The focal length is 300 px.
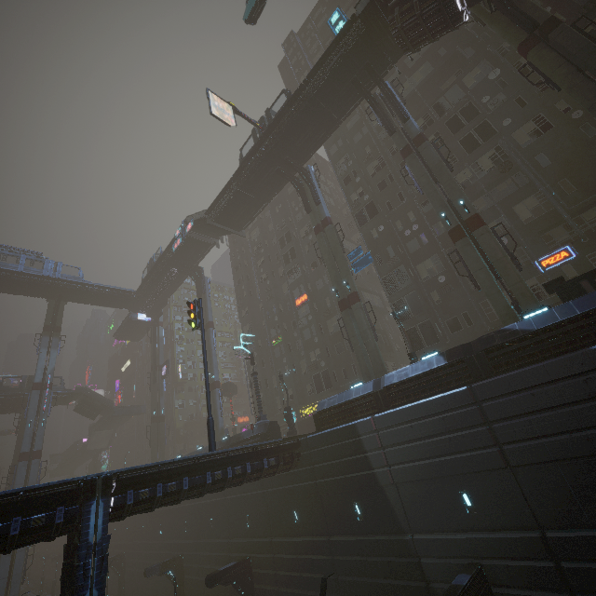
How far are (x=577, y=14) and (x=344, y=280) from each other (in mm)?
26163

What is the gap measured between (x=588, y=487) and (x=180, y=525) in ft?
119

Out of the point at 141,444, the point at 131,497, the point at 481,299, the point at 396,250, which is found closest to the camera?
the point at 131,497

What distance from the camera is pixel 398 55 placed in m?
26.2

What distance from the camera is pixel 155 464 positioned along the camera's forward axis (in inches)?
577

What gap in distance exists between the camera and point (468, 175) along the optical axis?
90.8ft

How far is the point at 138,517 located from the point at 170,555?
10952 mm

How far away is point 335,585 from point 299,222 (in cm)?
3905

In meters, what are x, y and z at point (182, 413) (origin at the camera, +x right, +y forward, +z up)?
(-25.14, 64.62, -25.14)

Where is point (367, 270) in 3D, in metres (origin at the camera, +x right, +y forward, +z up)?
(10.50, 45.09, 4.16)

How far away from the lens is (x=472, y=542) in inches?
534

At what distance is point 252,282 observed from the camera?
50.5 meters

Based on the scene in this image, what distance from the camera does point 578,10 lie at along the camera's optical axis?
73.6 ft

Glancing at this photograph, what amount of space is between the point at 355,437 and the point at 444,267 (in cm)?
1770

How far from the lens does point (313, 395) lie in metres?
36.6

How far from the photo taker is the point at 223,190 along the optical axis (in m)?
34.1

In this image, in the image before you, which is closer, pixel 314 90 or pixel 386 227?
pixel 314 90

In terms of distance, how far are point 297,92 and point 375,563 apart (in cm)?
3502

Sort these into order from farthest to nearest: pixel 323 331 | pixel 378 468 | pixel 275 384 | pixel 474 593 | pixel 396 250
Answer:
1. pixel 275 384
2. pixel 323 331
3. pixel 396 250
4. pixel 378 468
5. pixel 474 593

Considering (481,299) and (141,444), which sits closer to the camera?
(481,299)

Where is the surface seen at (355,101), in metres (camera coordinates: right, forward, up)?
(5.37, 27.92, 18.37)

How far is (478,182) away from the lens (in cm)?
2652

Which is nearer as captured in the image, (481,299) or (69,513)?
(69,513)
